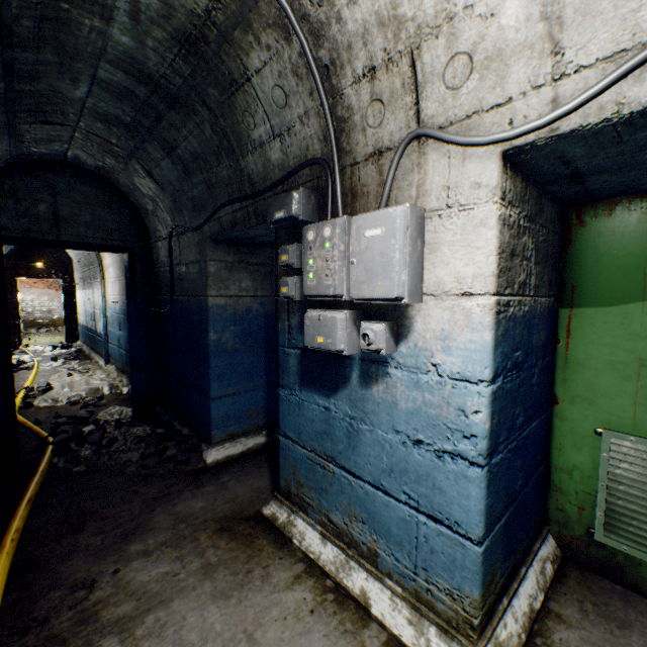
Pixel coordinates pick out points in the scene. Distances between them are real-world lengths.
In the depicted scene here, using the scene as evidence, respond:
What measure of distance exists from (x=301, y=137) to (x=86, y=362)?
26.1ft

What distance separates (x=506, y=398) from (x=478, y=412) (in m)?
0.23

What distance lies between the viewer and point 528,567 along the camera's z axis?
5.71 ft

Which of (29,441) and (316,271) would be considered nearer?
(316,271)

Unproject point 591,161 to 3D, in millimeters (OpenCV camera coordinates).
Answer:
(1039, -628, 1252)

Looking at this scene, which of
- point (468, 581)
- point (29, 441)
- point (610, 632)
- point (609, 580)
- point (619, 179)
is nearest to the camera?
point (468, 581)

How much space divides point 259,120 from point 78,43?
1111 millimetres

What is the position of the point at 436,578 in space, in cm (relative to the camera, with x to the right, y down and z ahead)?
(50, 114, 144)

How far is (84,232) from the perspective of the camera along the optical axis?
3689mm

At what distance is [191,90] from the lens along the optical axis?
2.12 meters

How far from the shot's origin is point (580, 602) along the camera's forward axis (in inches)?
67.0

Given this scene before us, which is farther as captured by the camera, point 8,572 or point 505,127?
point 8,572

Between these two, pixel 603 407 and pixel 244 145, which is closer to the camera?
pixel 603 407

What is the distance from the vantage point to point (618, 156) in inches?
47.5

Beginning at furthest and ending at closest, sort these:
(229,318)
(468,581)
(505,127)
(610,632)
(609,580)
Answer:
(229,318)
(609,580)
(610,632)
(468,581)
(505,127)

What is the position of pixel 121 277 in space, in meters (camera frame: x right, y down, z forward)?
(-3.51, -0.80, 5.63)

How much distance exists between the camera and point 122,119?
2.66m

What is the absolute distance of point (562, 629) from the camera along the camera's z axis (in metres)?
1.56

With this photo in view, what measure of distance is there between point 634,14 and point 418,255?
33.7 inches

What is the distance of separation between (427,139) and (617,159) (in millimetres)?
711

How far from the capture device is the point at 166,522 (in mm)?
2293

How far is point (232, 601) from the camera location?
5.58 feet

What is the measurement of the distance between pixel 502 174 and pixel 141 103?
8.48ft
